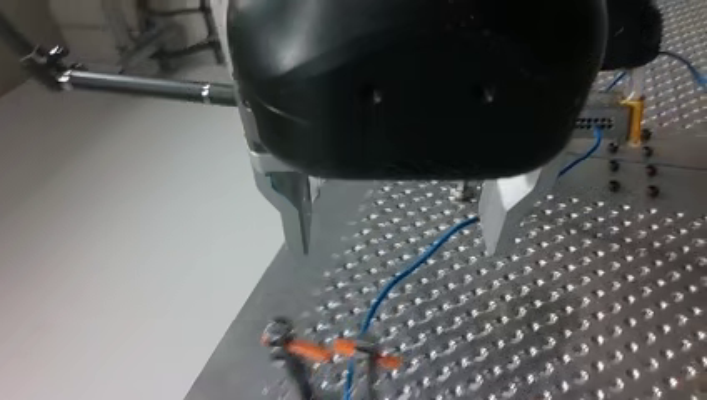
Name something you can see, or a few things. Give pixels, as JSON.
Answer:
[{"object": "orange clip", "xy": [325, 350]}]

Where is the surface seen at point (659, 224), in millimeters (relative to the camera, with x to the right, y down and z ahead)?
(239, 10, 403)

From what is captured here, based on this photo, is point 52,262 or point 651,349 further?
point 52,262

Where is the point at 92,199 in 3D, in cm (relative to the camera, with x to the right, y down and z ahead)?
(-88.0, -4.0, 169.0)

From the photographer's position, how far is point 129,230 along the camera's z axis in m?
1.559

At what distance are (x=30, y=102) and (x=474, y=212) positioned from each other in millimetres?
2438

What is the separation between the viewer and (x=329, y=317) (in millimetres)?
362

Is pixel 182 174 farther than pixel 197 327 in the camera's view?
Yes

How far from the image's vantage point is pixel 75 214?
1.639 metres

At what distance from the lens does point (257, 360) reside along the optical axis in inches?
13.38

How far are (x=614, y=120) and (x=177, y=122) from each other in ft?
6.314

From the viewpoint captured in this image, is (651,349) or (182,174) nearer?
(651,349)

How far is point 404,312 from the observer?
360 millimetres

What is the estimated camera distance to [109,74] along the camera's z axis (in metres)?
0.771

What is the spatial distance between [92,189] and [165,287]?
59.0cm

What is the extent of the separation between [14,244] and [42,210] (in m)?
0.151

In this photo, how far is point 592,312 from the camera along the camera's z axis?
1.134ft

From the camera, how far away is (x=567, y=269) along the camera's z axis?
0.380 m
